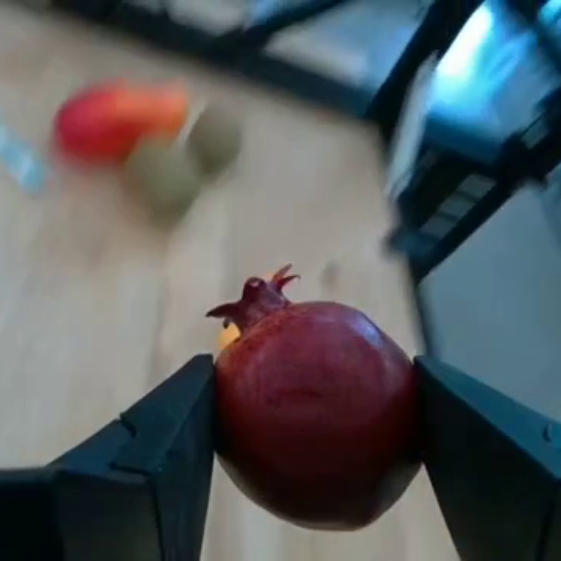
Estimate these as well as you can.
(1) If someone who confuses left with right were asked to point at the object on the right here, which would they point at, the brownish-green oval fruit at column 215, row 133 or the orange toy fruit at column 119, row 111?
Solution: The orange toy fruit.
(2) Is it true that the dark red round fruit at column 317, row 388 is closer to the camera than the orange toy fruit at column 119, row 111?
Solution: Yes.
(3) Which object has less sideways clearance from the picture's left border, the brownish-green oval fruit at column 215, row 133 or the orange toy fruit at column 119, row 111?
Solution: The orange toy fruit.
